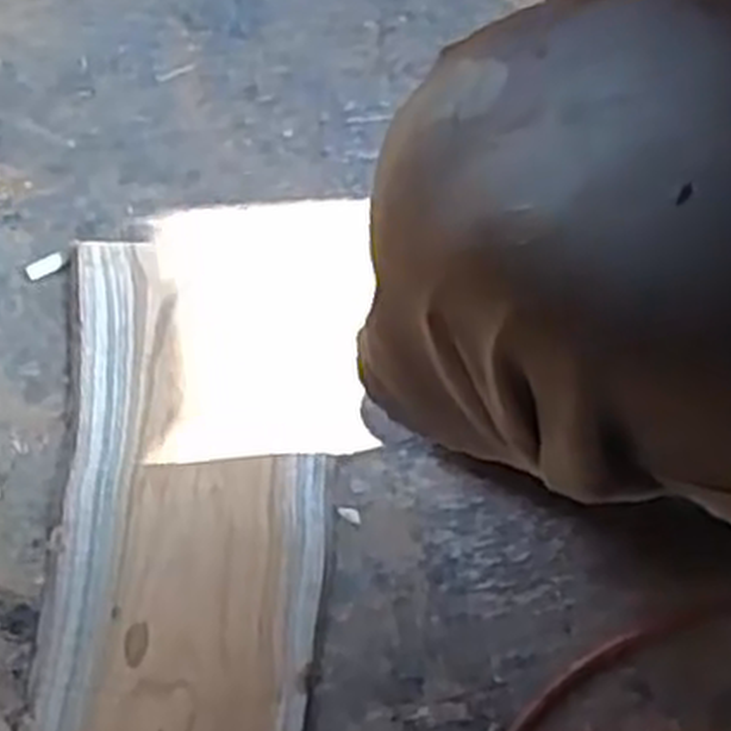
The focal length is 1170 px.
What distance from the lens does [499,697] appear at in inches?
26.68

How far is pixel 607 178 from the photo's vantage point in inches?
10.95

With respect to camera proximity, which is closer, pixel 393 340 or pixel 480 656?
pixel 393 340

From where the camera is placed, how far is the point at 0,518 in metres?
0.714

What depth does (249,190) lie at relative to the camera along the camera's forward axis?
80.6 centimetres

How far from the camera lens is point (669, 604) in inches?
27.29

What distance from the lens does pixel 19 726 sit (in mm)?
661

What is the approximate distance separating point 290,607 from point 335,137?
32.7 centimetres

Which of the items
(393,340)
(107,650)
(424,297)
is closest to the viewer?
(424,297)

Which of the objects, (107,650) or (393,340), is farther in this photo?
(107,650)

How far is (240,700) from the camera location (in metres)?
0.669

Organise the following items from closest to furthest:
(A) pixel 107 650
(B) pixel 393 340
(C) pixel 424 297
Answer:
(C) pixel 424 297 → (B) pixel 393 340 → (A) pixel 107 650

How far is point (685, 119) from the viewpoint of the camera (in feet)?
0.913

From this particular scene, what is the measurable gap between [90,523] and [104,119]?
0.965 feet

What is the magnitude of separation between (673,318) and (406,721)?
448mm

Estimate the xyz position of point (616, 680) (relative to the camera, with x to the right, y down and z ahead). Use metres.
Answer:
(0.145, 0.183, 0.686)

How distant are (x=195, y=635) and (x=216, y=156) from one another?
0.332 m

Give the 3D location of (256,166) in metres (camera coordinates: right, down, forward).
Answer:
(-0.076, -0.135, 0.812)

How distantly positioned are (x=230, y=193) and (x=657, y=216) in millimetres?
559

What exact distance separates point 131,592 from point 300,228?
26.6 centimetres

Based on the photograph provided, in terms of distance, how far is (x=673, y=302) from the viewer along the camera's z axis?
0.280m

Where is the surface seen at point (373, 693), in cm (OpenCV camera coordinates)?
(0.4, 19.2, 67.7)
